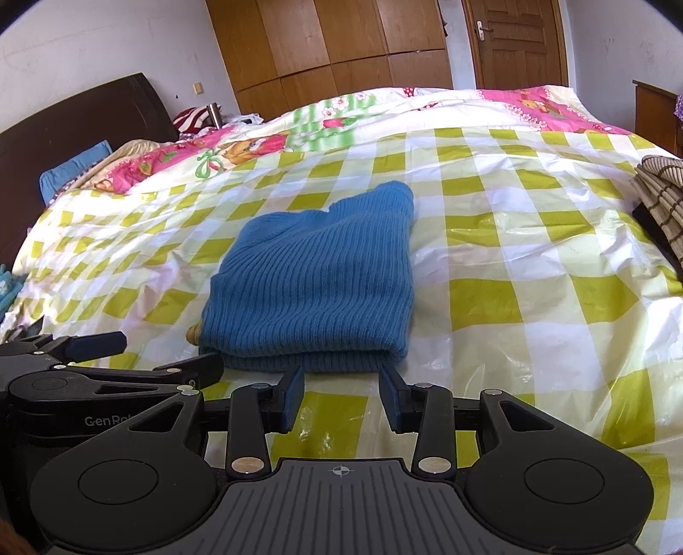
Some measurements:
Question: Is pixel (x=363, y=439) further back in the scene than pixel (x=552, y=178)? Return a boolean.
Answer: false

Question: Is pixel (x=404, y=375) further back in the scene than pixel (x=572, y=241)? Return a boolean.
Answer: false

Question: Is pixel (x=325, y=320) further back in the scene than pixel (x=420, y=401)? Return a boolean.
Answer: true

